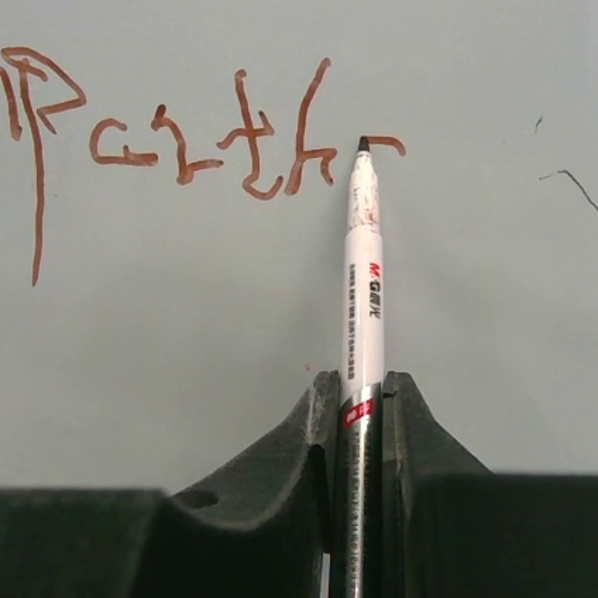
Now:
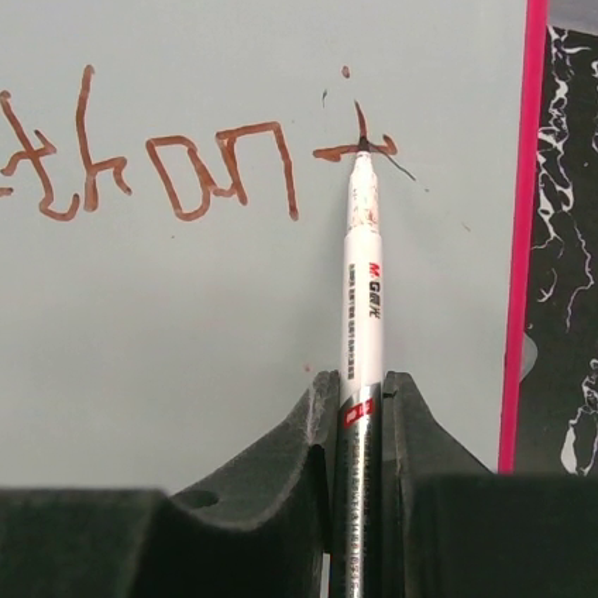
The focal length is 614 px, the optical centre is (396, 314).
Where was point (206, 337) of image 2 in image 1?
hidden
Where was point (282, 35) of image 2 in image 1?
[511, 46]
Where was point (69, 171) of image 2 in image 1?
[282, 151]
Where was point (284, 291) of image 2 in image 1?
[457, 288]
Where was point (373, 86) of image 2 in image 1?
[585, 103]
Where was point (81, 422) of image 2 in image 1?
[235, 393]
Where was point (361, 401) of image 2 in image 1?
moved
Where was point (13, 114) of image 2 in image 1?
[241, 92]
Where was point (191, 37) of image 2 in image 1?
[425, 37]
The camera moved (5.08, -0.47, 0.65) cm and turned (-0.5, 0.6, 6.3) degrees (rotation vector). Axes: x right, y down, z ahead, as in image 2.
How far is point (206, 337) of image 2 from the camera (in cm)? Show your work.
Same point in image 1: hidden, so can't triangulate
Depth ≈ 19.2 cm
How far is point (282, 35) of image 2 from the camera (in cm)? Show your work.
Same point in image 1: (511, 46)
Lens distortion: small
Without the rotation = (511, 46) rotated by (0.5, -0.6, -6.3) degrees = (474, 29)
Disparity in x = 474 - 282 = 192 px
Pixels from centre = 474 - 396 = 78 px
Depth = (focal length × move right - pixels from centre × move ahead) / disparity = (614 × 5.08 - 78 × 0.65) / 192 = (3119.12 - 50.7) / 192 = 3068.42 / 192 = 16.0 cm
